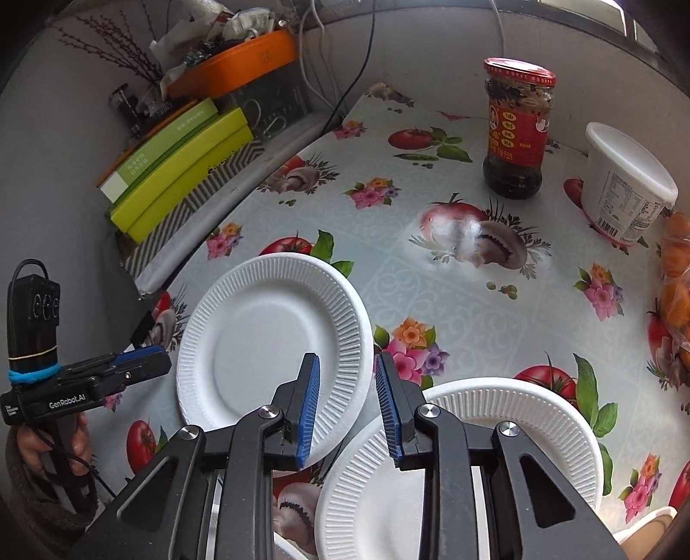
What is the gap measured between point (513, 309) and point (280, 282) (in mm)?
183

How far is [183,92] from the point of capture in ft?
1.05

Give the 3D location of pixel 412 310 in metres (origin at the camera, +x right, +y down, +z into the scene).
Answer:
(0.049, 0.013, 0.187)

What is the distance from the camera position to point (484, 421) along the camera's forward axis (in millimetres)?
126

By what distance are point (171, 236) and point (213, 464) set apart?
41.5cm

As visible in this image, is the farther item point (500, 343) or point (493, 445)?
point (500, 343)

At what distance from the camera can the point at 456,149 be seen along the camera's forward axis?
0.924 feet

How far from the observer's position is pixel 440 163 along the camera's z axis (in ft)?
0.89

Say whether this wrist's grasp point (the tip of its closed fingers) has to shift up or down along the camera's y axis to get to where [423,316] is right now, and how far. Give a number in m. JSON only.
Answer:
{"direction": "up", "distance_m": 0.020}

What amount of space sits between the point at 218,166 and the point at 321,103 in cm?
25.7

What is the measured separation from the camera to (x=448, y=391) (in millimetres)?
138

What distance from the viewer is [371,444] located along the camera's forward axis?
0.14 meters

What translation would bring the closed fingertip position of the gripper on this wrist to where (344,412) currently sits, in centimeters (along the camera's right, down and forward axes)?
(-0.1, 3.7, 2.2)

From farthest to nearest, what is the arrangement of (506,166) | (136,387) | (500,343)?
(136,387), (506,166), (500,343)

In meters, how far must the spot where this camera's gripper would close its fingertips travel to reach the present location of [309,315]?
0.08

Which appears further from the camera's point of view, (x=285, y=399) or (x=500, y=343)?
(x=500, y=343)

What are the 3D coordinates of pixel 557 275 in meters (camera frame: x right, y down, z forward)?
(0.173, -0.014, 0.164)

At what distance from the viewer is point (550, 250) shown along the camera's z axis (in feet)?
0.58

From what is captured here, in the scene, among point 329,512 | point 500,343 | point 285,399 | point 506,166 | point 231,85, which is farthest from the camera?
point 231,85

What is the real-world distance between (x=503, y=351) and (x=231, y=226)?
315 mm

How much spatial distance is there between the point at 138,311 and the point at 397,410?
0.40 meters

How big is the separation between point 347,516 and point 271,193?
34.4 cm

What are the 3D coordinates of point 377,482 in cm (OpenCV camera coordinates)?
(2.0, 11.4, 12.9)

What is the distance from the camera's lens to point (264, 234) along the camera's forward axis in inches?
10.95

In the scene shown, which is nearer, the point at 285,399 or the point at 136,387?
the point at 285,399

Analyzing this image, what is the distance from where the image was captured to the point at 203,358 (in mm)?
205

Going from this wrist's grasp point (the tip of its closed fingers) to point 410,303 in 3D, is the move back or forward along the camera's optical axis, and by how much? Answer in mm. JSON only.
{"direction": "forward", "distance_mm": 61}
